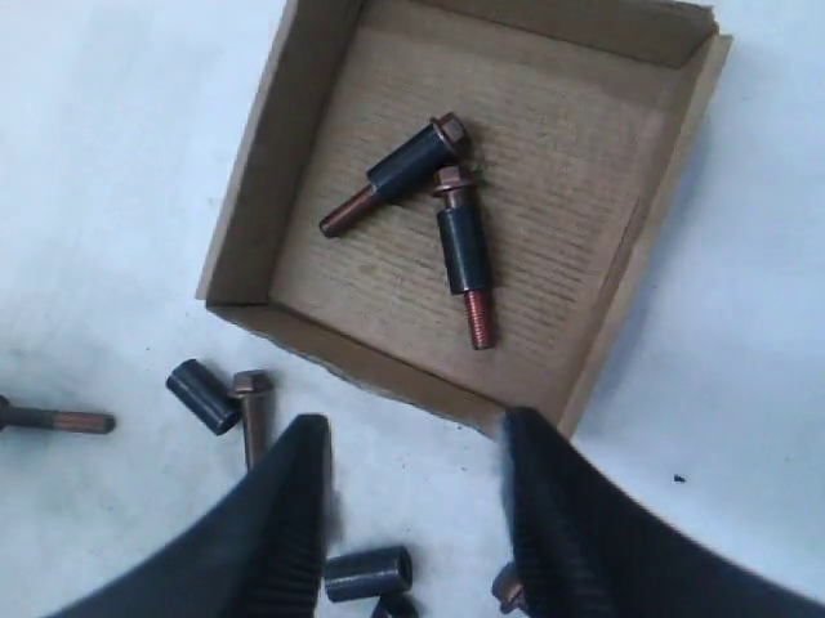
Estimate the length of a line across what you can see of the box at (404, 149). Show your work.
Physical size ~ 15.6 cm
Opposite edges: (257, 96), (653, 240)
Size in the image = sqrt((653 - 257)**2 + (240 - 96)**2) = 421 px
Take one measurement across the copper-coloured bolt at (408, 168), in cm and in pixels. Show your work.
Physical size ~ 7.4 cm
Opposite edges: (328, 236), (462, 124)
Size in the image = sqrt((462 - 328)**2 + (236 - 124)**2) = 175 px
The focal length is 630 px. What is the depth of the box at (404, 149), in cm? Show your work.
Distance from the camera = focal length * physical size / size in the image = 630 * 15.6 / 421 = 23.3 cm
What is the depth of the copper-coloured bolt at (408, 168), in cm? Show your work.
Distance from the camera = focal length * physical size / size in the image = 630 * 7.4 / 175 = 26.6 cm
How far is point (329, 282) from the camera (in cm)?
28.2
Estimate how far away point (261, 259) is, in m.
0.278
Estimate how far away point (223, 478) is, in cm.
29.8
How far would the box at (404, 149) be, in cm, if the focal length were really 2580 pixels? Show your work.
Distance from the camera = focal length * physical size / size in the image = 2580 * 15.6 / 421 = 95.6 cm
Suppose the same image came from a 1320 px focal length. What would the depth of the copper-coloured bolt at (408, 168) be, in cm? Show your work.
Distance from the camera = focal length * physical size / size in the image = 1320 * 7.4 / 175 = 55.8 cm
